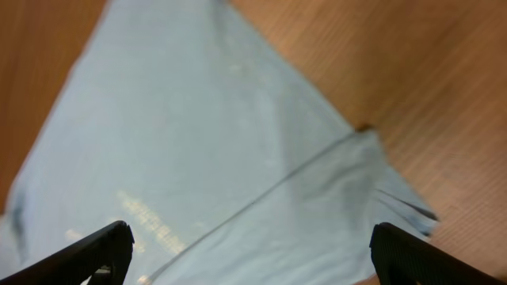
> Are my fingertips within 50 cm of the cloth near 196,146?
Yes.
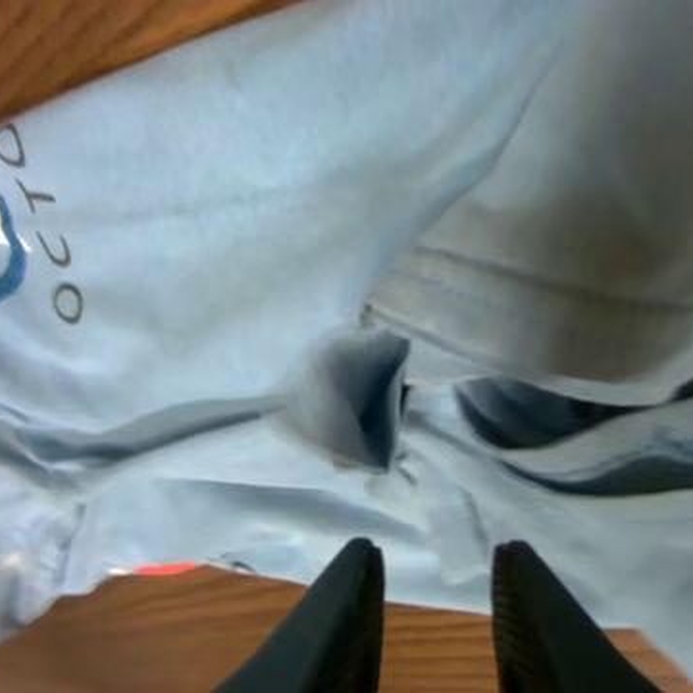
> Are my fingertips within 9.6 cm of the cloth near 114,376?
No.
